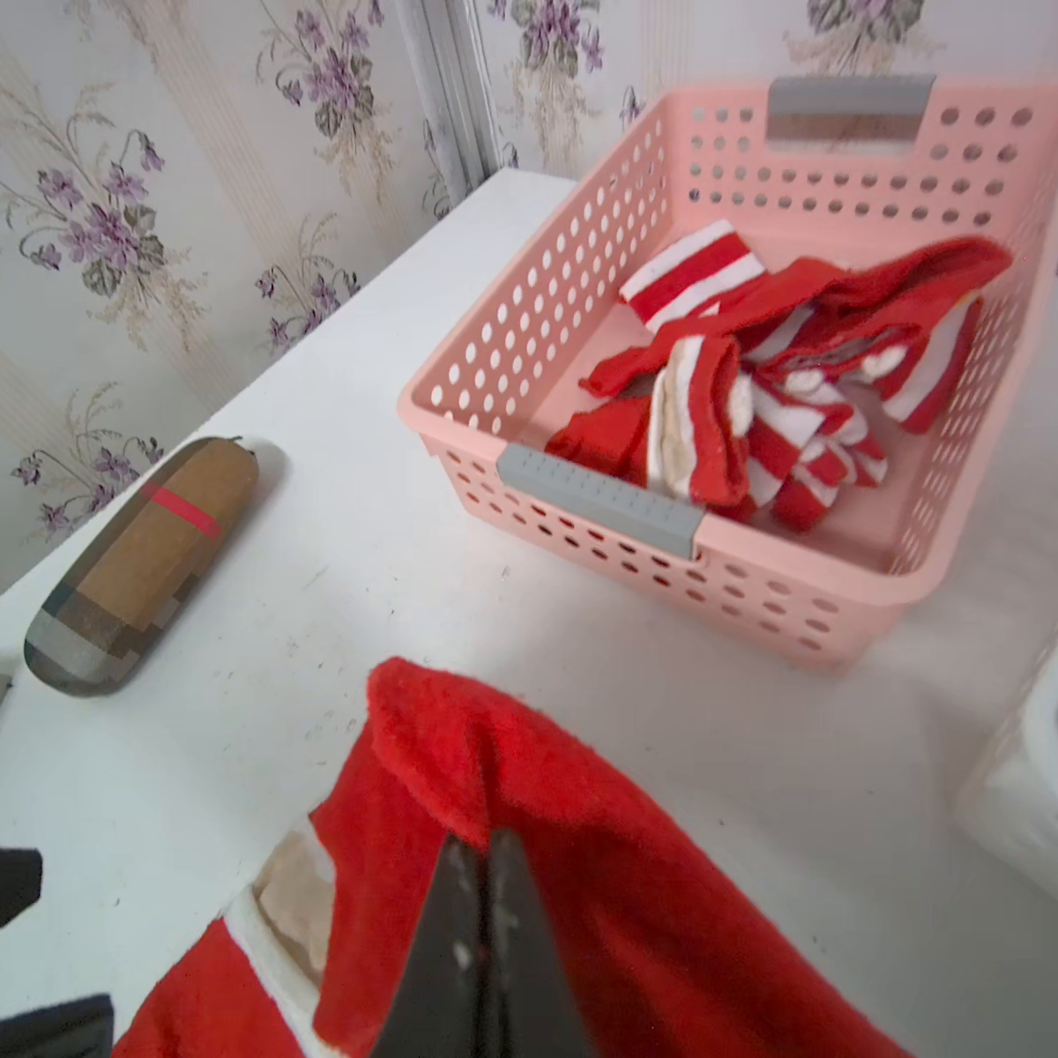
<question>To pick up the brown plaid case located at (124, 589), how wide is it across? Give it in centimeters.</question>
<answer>Around 5.9 centimeters</answer>
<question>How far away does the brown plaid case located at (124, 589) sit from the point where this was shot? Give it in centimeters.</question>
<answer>Around 32.2 centimeters</answer>
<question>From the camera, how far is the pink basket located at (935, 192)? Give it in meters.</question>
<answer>Around 0.327 meters</answer>
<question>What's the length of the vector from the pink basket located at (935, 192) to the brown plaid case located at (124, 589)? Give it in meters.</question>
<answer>Around 0.489 meters</answer>
